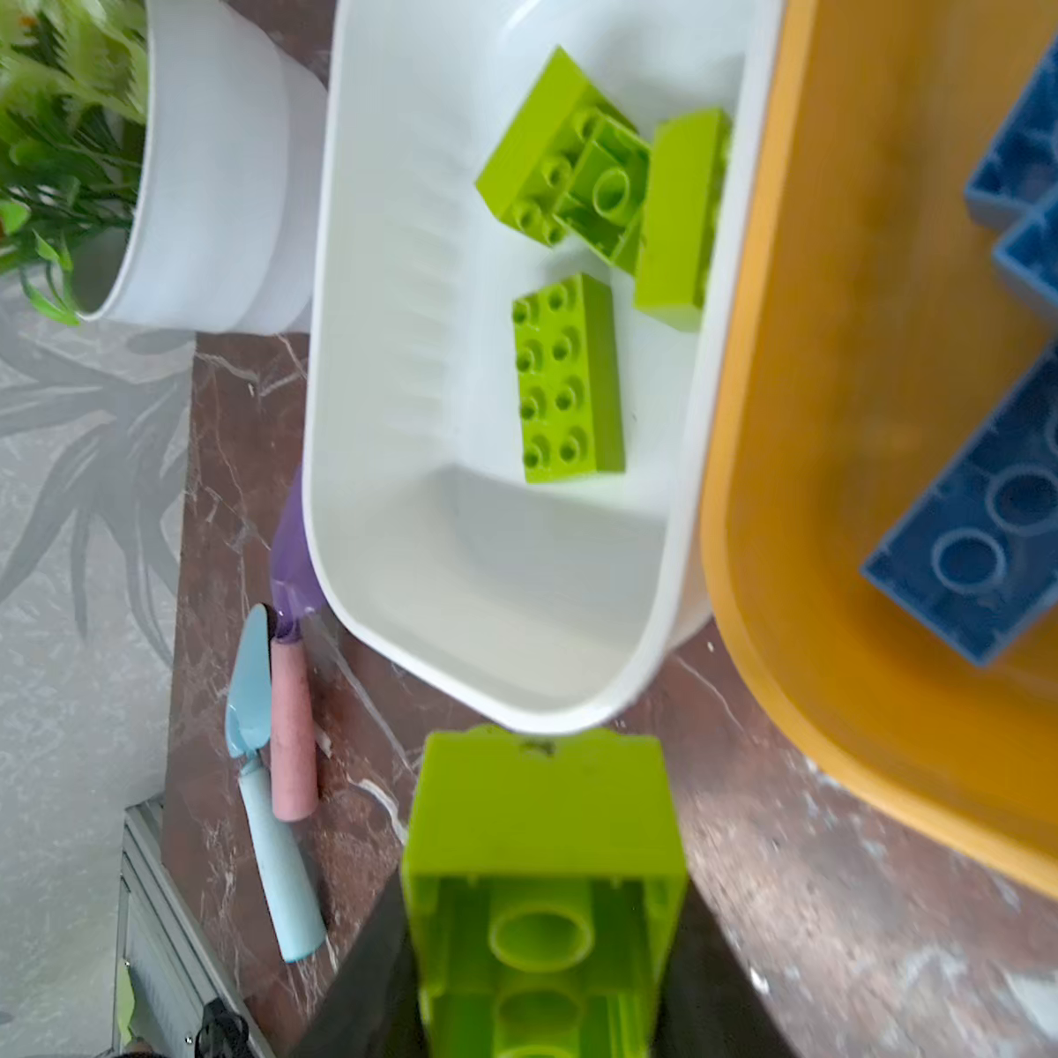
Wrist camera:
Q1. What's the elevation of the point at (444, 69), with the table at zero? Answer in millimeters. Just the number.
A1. 27

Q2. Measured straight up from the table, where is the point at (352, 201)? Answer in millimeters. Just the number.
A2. 59

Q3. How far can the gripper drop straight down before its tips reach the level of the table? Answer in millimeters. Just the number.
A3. 120

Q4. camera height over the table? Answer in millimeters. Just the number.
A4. 190

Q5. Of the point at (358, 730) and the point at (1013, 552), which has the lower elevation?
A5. point at (358, 730)

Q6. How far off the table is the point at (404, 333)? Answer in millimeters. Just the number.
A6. 32

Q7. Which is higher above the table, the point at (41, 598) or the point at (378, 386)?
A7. point at (41, 598)

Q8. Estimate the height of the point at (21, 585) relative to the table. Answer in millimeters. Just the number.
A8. 84

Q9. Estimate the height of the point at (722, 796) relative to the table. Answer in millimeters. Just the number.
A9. 0

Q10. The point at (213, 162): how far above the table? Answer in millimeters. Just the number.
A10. 96

